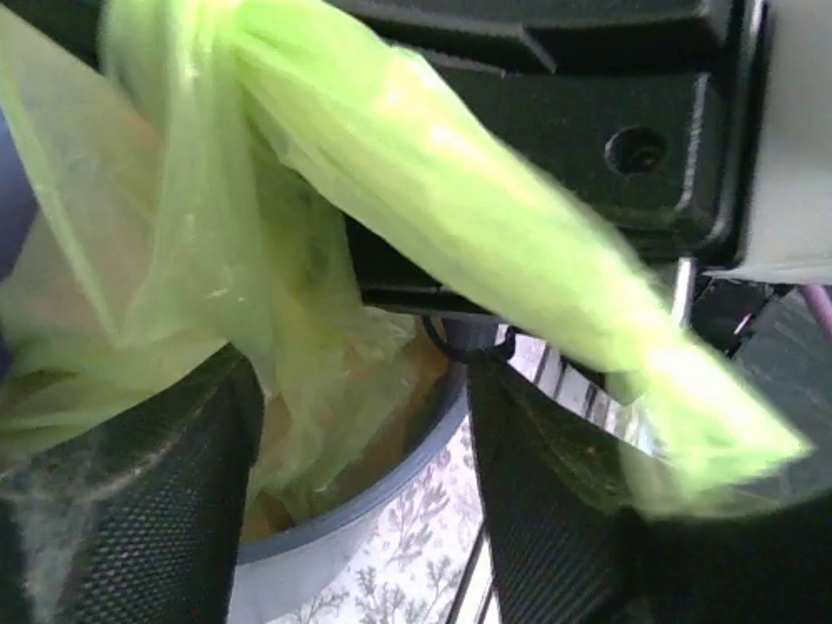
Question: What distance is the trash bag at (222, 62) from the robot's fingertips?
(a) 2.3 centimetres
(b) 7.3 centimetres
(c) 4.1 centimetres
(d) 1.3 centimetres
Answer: b

